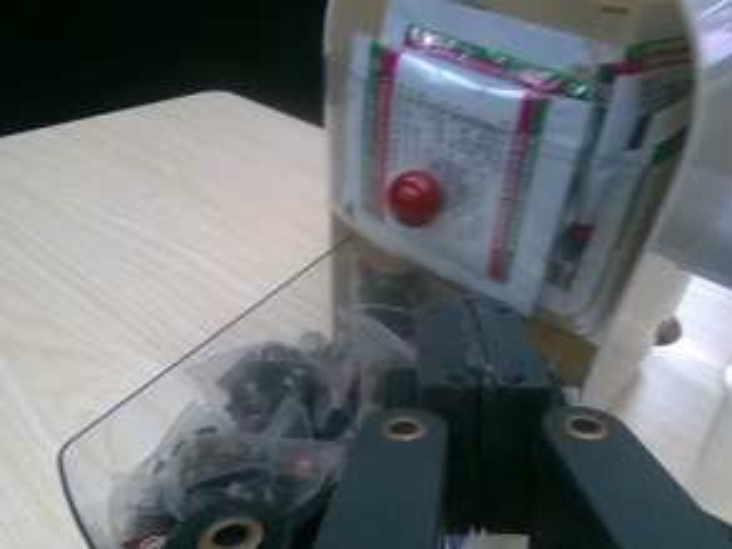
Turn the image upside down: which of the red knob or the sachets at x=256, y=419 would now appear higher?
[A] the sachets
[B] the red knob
A

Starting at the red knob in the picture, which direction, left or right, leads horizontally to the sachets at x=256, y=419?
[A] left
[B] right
A

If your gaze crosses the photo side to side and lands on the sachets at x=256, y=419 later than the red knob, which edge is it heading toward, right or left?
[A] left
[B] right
A

